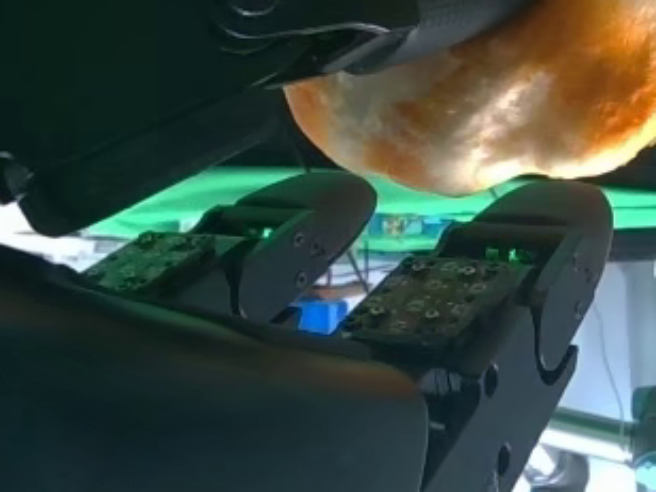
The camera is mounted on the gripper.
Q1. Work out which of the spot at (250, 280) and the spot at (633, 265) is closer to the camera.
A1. The spot at (250, 280)

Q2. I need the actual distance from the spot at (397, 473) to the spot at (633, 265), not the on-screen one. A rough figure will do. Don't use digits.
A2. One hundred sixty-nine centimetres

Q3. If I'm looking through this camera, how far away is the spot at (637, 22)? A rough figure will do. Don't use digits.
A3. Nine centimetres

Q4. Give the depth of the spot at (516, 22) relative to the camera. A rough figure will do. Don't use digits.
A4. Ten centimetres

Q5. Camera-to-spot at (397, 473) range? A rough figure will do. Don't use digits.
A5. Eight centimetres

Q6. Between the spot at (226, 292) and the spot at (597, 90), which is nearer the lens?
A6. The spot at (597, 90)

